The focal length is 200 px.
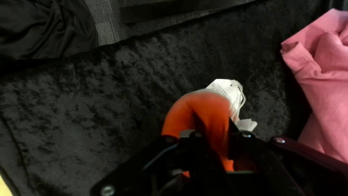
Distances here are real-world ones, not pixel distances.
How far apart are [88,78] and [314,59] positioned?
20.9cm

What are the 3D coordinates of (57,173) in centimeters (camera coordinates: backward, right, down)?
(-20.4, -12.0, 7.6)

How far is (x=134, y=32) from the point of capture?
99.3 centimetres

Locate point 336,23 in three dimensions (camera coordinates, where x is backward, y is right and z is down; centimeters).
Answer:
(-18.1, 14.6, -6.8)

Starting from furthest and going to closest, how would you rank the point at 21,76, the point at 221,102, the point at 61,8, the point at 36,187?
the point at 61,8 > the point at 36,187 > the point at 21,76 > the point at 221,102

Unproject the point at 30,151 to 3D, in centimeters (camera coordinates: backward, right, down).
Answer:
(-19.7, -14.2, 5.2)

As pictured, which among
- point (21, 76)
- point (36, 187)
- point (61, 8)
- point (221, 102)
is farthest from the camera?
point (61, 8)

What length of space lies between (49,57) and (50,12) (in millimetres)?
205

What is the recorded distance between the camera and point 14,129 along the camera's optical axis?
190mm

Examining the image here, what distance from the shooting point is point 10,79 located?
0.598ft

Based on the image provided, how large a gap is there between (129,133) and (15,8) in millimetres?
1040

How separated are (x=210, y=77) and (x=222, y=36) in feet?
0.133

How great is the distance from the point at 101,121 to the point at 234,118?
0.133 meters

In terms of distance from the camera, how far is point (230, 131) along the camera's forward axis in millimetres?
142

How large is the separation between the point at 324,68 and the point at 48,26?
1.078m

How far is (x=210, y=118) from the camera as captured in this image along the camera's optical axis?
0.150 m

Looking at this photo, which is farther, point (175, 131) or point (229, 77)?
point (229, 77)

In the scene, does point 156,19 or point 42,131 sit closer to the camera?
point 42,131

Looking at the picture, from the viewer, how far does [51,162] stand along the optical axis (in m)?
0.201

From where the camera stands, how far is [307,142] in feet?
0.650

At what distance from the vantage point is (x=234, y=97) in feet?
0.666

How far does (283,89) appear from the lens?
0.212m

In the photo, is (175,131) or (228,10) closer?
(175,131)
